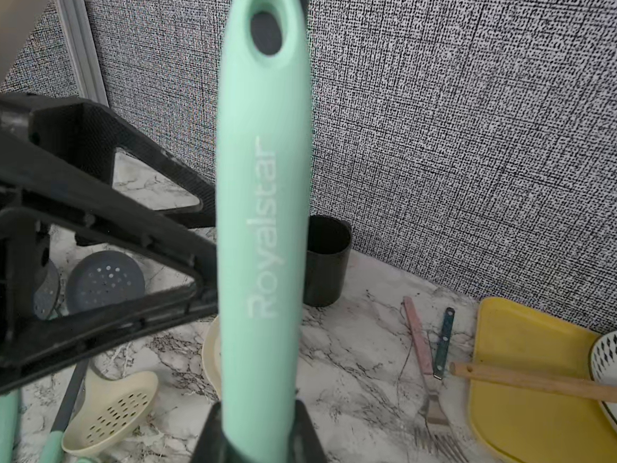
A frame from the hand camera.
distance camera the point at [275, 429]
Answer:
70 mm
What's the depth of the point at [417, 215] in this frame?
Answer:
585 mm
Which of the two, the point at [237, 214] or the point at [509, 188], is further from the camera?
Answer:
the point at [509, 188]
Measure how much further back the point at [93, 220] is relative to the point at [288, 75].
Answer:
35 mm
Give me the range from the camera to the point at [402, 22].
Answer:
462 mm
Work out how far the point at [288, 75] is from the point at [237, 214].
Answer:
23 mm
